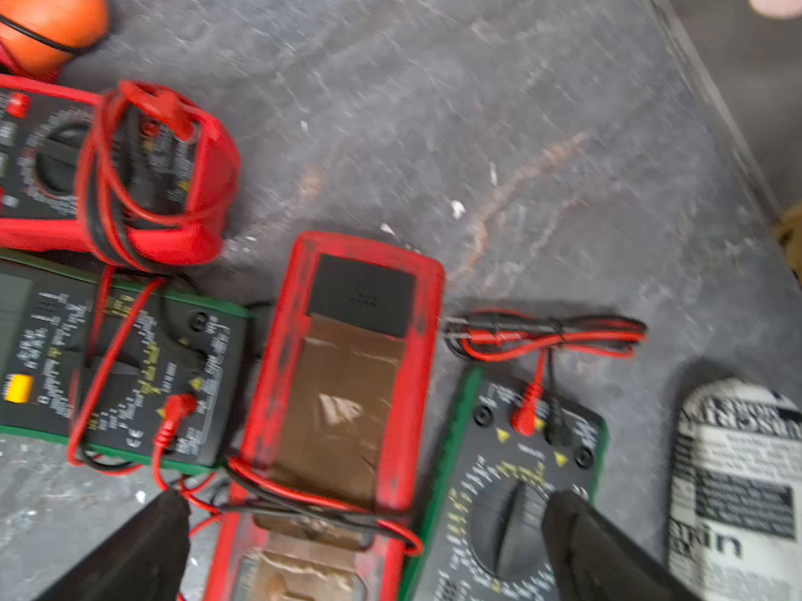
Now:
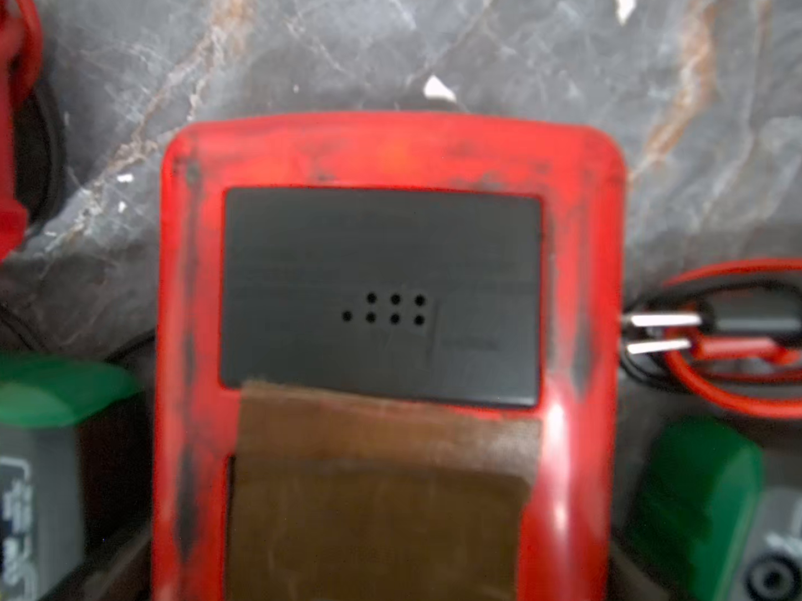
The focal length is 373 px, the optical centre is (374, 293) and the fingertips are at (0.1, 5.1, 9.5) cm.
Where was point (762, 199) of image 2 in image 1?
[503, 290]
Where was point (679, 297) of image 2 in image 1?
[464, 315]
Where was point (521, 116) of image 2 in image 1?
[415, 246]
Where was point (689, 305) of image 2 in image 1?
[464, 317]
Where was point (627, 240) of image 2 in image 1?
[448, 295]
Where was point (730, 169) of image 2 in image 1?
[491, 277]
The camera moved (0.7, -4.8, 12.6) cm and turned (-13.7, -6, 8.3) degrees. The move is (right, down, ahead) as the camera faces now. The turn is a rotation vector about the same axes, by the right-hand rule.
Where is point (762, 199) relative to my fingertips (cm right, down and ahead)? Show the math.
Same point in image 1: (503, 290)
Lens distortion: small
Without the rotation = (503, 290) rotated by (13.7, 6, -8.3) degrees = (546, 173)
Shift in x = 546 - 762 = -216 px
Pixels from centre = 546 - 374 = 172 px
Depth = (focal length * move right - pixels from centre * move ahead) / shift = (373 * 0.7 - 172 * 12.6) / (-216) = (261.1 - 2167.2) / (-216) = -1906.1 / (-216) = 8.8 cm
Right of the camera = (x - centre x) * depth / focal length = (762 - 374) * 8.8 / 373 = 9.2 cm
Down from the camera = (y - centre y) * depth / focal length = (199 - 293) * 8.8 / 373 = -2.2 cm
Offset = (right, down, depth) - fingertips = (9.2, -2.2, 8.8) - (0.1, 5.1, 9.5) = (9.1, -7.3, -0.7) cm
If I closed now, would that point be between the fingertips? no
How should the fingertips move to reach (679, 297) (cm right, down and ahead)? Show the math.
Same point in image 1: (464, 315)
Lens distortion: small
Without the rotation = (464, 315) rotated by (13.7, 6, -8.3) degrees = (505, 208)
Shift in x = 505 - 679 = -174 px
Pixels from centre = 505 - 374 = 131 px
Depth = (focal length * move right - pixels from centre * move ahead) / shift = (373 * 0.7 - 131 * 12.6) / (-174) = (261.1 - 1650.6) / (-174) = -1389.5 / (-174) = 8.0 cm
Right of the camera = (x - centre x) * depth / focal length = (679 - 374) * 8.0 / 373 = 6.5 cm
Down from the camera = (y - centre y) * depth / focal length = (297 - 293) * 8.0 / 373 = 0.1 cm
Offset = (right, down, depth) - fingertips = (6.5, 0.1, 8.0) - (0.1, 5.1, 9.5) = (6.4, -5.0, -1.5) cm
If I closed now, would that point be between the fingertips? no
